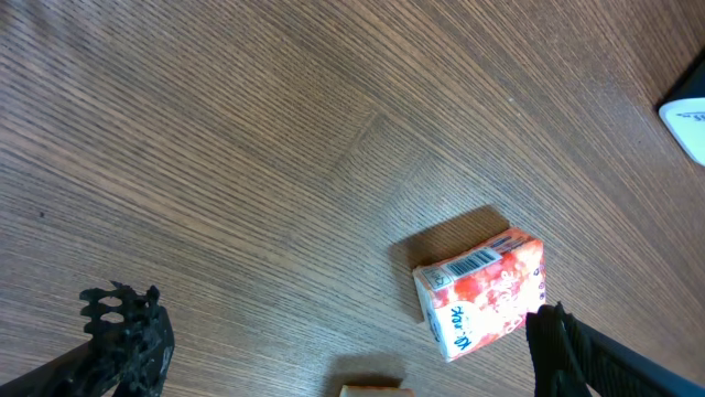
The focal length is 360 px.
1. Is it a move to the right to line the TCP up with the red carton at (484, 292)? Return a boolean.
true
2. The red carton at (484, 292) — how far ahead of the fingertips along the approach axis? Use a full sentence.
The axial distance from the jaws to the red carton at (484, 292) is 8.2 cm.
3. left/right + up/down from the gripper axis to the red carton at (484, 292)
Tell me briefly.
It's 7.2 cm to the right and 5.9 cm down.
